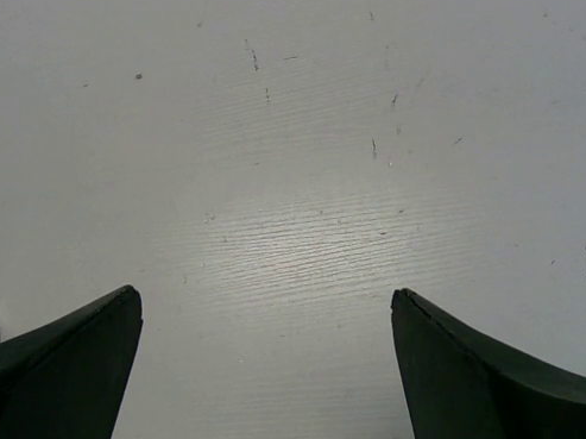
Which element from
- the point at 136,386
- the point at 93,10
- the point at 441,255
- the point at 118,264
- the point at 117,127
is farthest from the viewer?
the point at 93,10

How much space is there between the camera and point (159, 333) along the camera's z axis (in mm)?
375

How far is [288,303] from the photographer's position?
36.1 cm

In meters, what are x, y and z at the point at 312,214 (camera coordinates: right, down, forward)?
(0.015, -0.003, 0.373)

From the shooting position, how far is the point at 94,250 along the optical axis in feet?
1.327

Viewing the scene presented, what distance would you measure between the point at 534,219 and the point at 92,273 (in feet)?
1.178

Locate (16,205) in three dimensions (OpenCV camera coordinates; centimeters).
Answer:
(-26.0, -1.3, 43.1)

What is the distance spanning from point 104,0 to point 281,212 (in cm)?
28.6

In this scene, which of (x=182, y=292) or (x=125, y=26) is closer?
(x=182, y=292)

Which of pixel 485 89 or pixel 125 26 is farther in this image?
pixel 125 26

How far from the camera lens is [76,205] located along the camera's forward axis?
1.371 ft

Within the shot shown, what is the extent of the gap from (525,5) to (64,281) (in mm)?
448

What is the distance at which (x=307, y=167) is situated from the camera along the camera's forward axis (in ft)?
1.258

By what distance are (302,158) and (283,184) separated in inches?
1.05

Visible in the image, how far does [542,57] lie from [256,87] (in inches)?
9.01

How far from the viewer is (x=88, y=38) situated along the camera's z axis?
0.457 m

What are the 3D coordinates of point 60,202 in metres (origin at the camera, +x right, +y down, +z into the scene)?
(-0.213, -0.015, 0.422)

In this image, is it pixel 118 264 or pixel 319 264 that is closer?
pixel 319 264

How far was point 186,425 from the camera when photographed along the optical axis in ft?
1.163

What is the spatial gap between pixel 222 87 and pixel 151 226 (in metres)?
0.137

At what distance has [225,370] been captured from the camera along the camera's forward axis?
358 millimetres

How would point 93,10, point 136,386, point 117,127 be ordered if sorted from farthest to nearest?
point 93,10, point 117,127, point 136,386

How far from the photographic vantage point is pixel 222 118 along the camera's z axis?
0.409 m
